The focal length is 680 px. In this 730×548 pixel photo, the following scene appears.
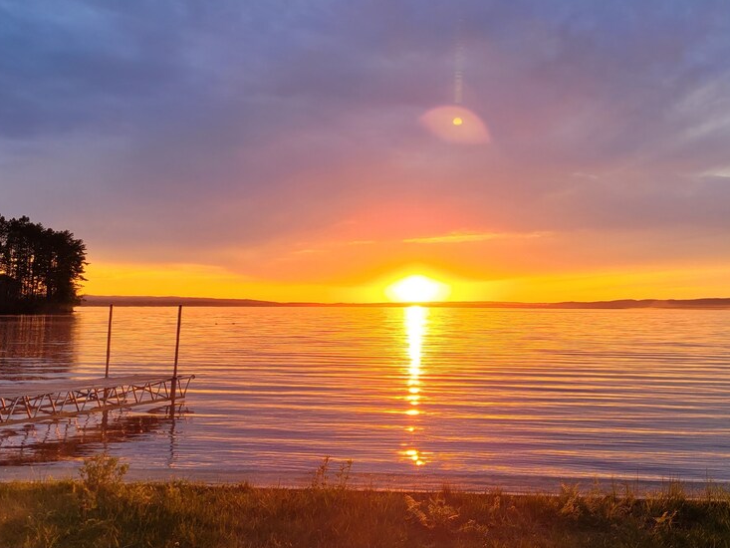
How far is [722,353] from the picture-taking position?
2148 inches

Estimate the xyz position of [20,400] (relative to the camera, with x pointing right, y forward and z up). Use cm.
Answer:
(-1030, 2247, -373)

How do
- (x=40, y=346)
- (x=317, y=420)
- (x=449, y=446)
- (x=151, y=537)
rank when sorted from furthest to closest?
(x=40, y=346) → (x=317, y=420) → (x=449, y=446) → (x=151, y=537)

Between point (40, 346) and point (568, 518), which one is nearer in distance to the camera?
point (568, 518)

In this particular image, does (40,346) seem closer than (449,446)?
No

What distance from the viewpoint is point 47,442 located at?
2023 centimetres

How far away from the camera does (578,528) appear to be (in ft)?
24.0

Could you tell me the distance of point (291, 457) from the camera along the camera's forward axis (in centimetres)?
1644

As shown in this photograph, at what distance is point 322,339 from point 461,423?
57335mm

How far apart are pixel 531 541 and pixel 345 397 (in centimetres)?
2256

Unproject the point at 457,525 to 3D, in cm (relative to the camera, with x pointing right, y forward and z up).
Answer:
(100, 735, -262)

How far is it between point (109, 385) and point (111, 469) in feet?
53.0

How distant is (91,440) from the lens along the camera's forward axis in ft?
67.4

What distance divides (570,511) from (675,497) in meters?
1.46

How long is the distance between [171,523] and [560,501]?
164 inches

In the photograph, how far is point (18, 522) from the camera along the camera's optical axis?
772 cm

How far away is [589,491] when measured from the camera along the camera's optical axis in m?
9.29

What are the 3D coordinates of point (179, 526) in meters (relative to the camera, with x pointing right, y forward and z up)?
(-1.76, 7.16, -2.43)

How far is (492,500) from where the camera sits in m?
8.04

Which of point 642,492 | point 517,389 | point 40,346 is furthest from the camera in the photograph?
point 40,346

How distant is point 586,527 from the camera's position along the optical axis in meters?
7.34

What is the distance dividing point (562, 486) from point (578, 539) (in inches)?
64.7
